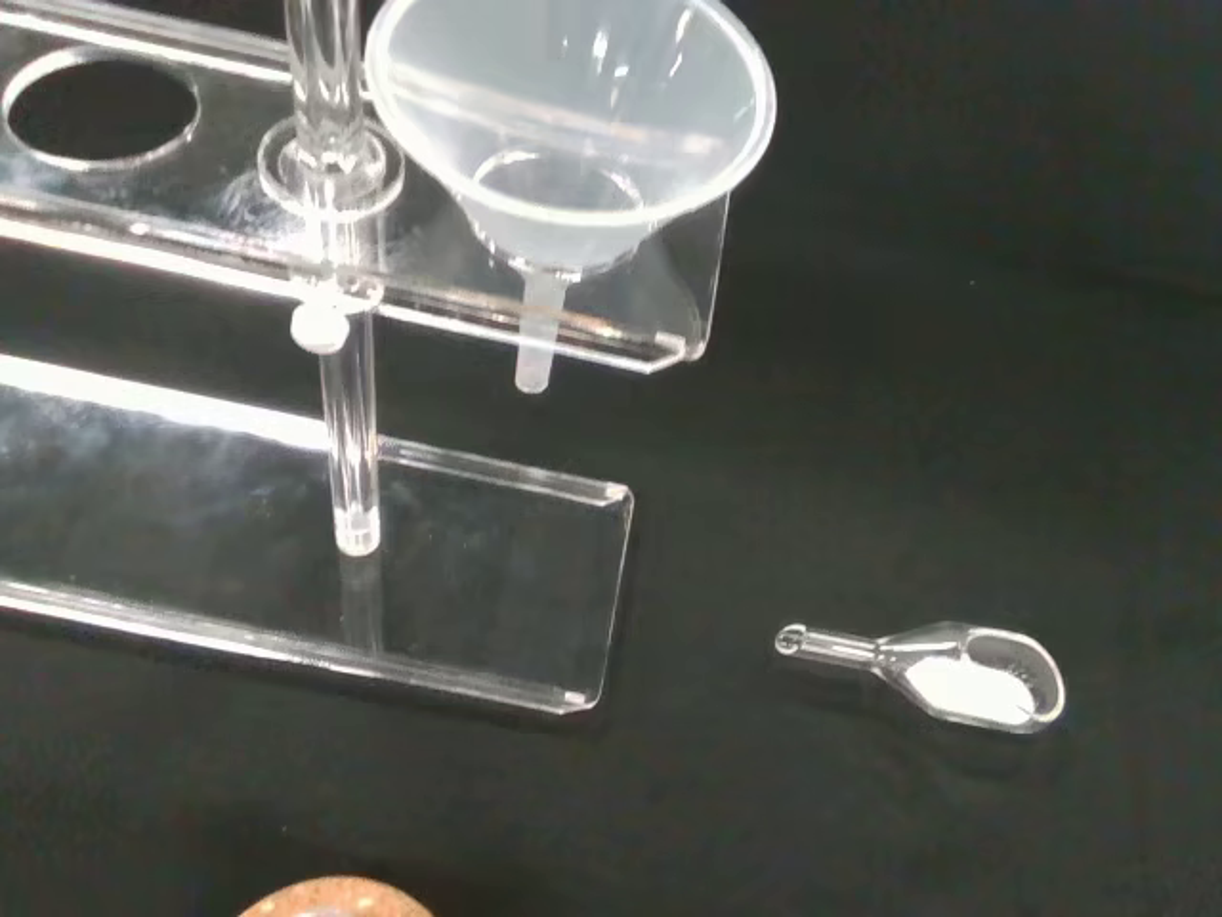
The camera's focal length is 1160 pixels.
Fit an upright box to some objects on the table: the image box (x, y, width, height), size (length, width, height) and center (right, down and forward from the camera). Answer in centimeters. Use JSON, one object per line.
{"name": "clear glass scoop", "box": [775, 623, 290, 111], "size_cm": [10.3, 3.1, 2.3], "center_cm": [11.6, 7.7, 43.3]}

